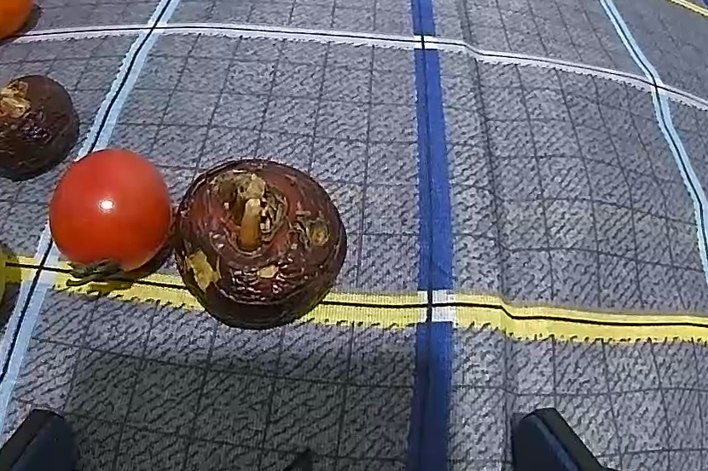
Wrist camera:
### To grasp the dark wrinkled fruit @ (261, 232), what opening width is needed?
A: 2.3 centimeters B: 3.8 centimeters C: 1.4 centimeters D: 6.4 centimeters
B

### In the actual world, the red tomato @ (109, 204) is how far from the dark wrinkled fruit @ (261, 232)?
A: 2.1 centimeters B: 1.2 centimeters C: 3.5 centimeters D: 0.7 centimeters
C

